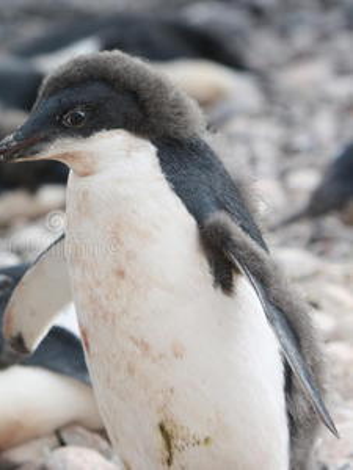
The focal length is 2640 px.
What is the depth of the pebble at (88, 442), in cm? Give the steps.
Edges: (56, 433), (111, 449)
True span: about 14.7 cm
Span in the image = sqrt((111 - 56)^2 + (449 - 433)^2) = 57 px
Distance from the camera = focal length * true span / span in the image = 2640 * 14.7 / 57 = 680.8 cm
